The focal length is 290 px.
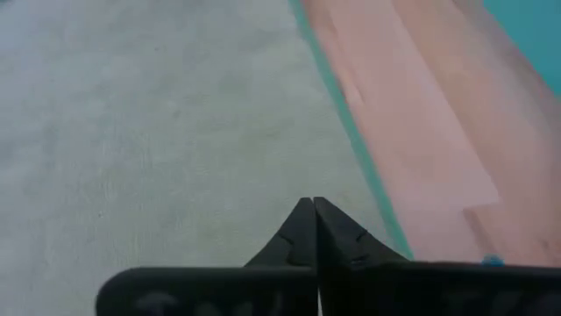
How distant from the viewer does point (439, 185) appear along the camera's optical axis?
139mm

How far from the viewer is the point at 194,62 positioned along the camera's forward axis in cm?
18.7

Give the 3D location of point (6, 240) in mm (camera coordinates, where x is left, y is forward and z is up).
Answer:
(143, 146, -42)

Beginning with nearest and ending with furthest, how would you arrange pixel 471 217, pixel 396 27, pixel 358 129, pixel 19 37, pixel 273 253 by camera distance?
1. pixel 273 253
2. pixel 471 217
3. pixel 358 129
4. pixel 396 27
5. pixel 19 37

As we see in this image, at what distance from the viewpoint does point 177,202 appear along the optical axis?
0.481ft

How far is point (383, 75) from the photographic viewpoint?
0.557 feet

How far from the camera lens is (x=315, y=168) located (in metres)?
0.148

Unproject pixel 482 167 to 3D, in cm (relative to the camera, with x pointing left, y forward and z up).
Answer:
(-10.1, 14.1, -0.4)

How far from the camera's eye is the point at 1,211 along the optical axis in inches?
6.04

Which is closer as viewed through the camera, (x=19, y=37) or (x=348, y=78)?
(x=348, y=78)

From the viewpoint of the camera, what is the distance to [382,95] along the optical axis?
16.4 cm

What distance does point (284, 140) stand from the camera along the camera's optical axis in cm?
15.7

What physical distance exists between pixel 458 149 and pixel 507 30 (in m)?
0.096

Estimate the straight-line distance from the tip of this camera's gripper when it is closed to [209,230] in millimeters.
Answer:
57

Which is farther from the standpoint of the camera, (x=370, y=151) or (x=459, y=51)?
(x=459, y=51)

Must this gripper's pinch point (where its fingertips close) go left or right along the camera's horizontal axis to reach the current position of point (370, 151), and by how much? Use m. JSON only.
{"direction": "right", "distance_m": 0.036}

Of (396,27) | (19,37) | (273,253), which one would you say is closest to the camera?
(273,253)

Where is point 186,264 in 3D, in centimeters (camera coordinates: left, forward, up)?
(4.5, 13.3, -4.9)

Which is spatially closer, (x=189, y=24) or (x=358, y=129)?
(x=358, y=129)

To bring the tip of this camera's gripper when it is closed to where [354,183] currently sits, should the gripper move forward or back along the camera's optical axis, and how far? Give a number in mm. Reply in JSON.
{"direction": "forward", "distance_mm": 34}

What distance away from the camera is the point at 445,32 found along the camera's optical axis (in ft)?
0.593

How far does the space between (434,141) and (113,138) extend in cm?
18.1

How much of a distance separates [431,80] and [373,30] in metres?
0.052

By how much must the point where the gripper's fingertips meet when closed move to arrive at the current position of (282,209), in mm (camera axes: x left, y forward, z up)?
(10, 31, -6)

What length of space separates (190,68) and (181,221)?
101mm

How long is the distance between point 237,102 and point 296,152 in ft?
0.162
